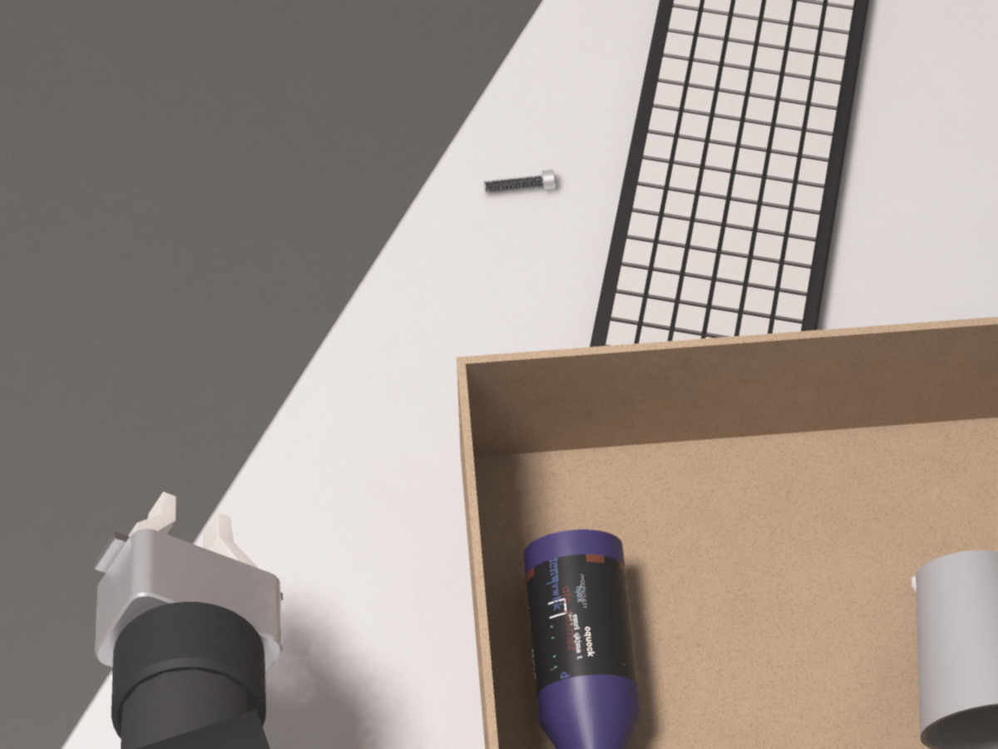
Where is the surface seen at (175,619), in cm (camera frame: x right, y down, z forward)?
(-15.4, 11.7, 130.1)

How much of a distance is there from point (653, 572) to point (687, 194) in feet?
0.801

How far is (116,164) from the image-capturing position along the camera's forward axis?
2.614 meters

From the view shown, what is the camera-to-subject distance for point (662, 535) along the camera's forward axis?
5.117 feet

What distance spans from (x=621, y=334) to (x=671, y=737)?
247 millimetres

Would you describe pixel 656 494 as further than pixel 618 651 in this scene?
Yes

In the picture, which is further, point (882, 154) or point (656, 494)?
point (882, 154)

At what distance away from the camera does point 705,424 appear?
157.0 centimetres

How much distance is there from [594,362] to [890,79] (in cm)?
34.0

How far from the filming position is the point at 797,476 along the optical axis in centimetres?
157.7

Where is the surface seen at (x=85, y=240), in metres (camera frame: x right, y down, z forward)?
(-0.391, -0.127, 2.575)

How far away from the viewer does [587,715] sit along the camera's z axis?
4.772 feet

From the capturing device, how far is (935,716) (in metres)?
1.446

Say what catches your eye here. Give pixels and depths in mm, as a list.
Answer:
- bolt (522,182): 1661 mm

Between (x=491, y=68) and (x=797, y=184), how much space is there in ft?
3.416

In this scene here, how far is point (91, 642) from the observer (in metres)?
2.387

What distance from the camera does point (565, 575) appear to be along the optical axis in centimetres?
148.9
